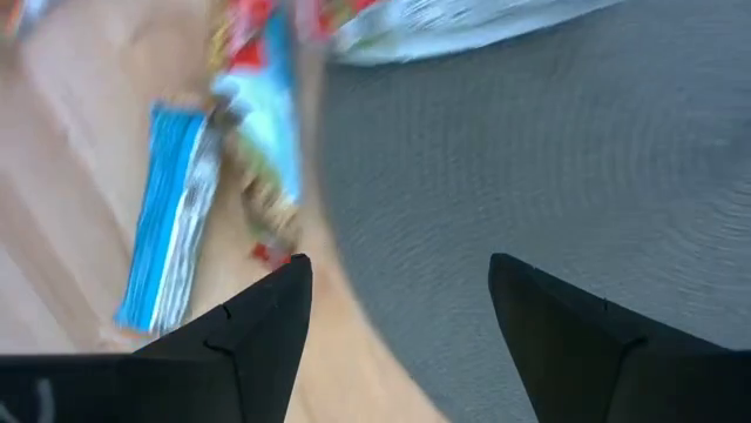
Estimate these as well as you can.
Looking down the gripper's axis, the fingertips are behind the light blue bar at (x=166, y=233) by 6 cm.
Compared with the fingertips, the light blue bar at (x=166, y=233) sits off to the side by 10 cm to the left.
